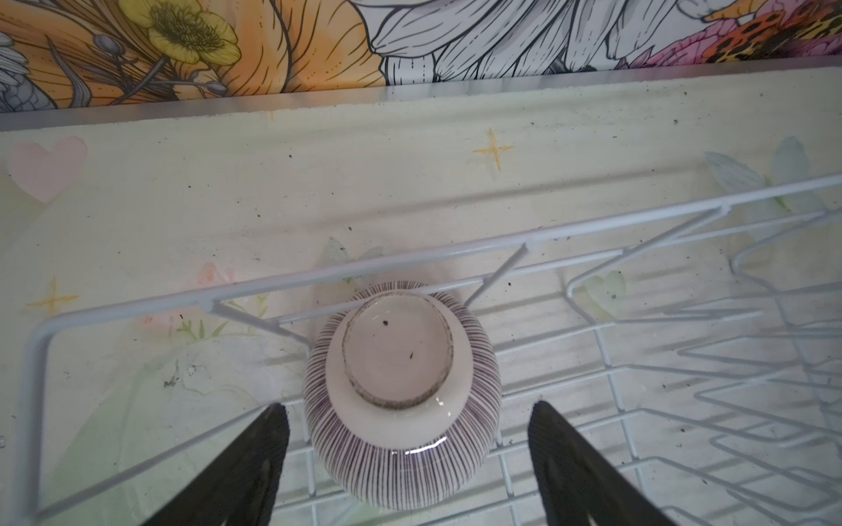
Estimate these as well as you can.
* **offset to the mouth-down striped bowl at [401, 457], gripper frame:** 0.3 cm left, 3.9 cm down and 1.3 cm forward.
